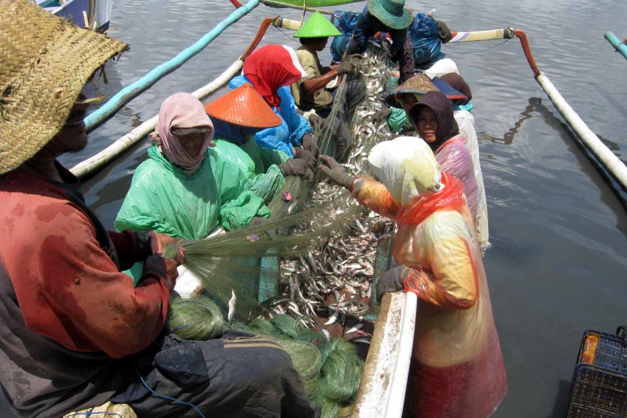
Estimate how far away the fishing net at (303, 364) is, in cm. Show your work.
Opposite edges: (279, 340), (313, 398)
Actual size ≈ 38.7 cm
Size in the image = sqrt((313 - 279)^2 + (398 - 340)^2) = 67 px
Focal length ≈ 470 px
Depth = focal length * actual size / size in the image = 470 * 38.7 / 67 = 271.5 cm
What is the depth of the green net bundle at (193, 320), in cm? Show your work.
Opposite edges: (166, 323), (227, 323)
Actual size ≈ 29.1 cm
Size in the image = 227 - 166 = 61 px
Depth = focal length * actual size / size in the image = 470 * 29.1 / 61 = 224.2 cm
